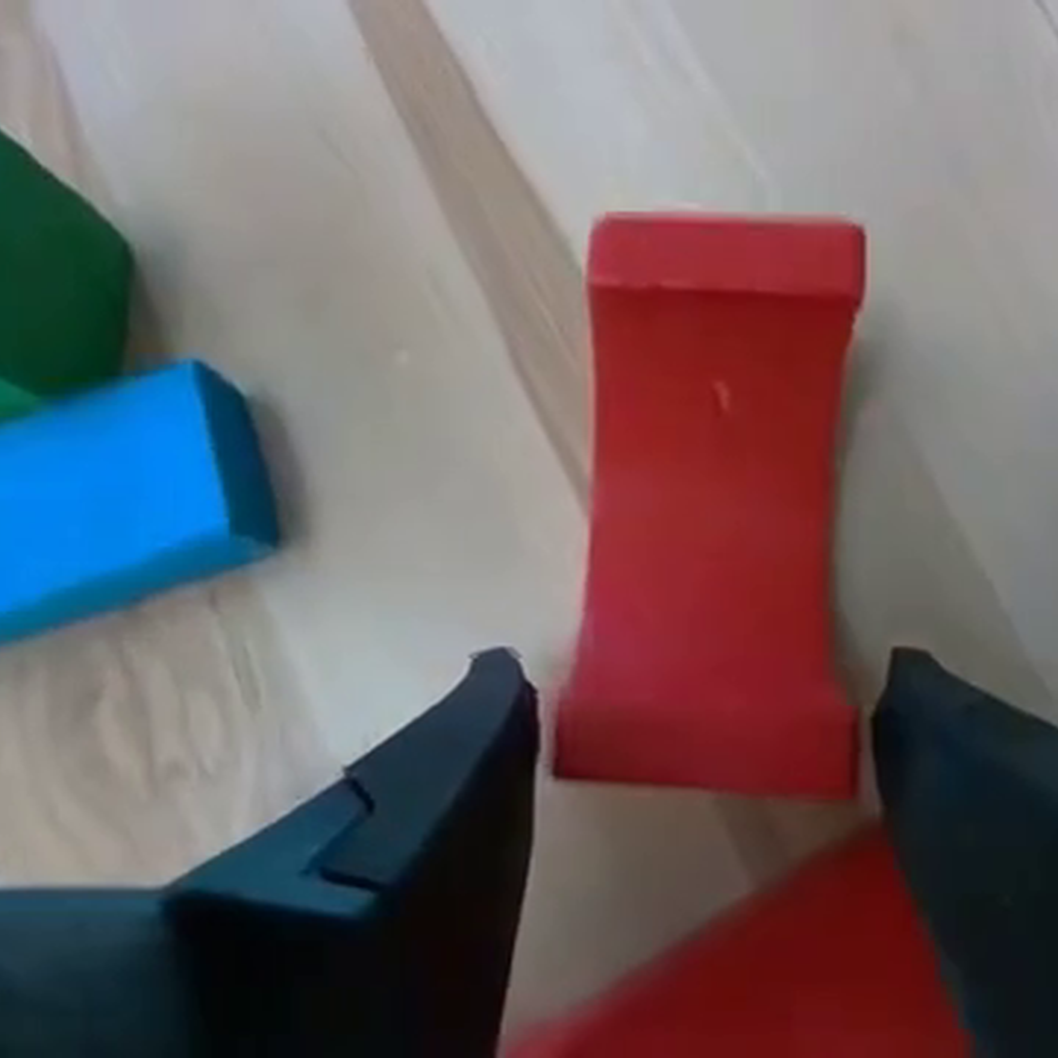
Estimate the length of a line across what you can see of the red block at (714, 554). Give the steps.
Physical span ≈ 6.3 cm
Edges: (704, 786), (729, 219)
Apparent span = sqrt((729 - 704)^2 + (786 - 219)^2) = 568 px
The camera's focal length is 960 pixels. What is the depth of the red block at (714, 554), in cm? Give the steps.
Distance from the camera = focal length * physical span / apparent span = 960 * 6.3 / 568 = 10.6 cm
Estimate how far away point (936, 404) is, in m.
0.13
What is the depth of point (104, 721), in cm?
12.6
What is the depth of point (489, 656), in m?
0.10
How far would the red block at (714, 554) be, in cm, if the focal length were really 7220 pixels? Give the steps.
Distance from the camera = focal length * physical span / apparent span = 7220 * 6.3 / 568 = 80.1 cm
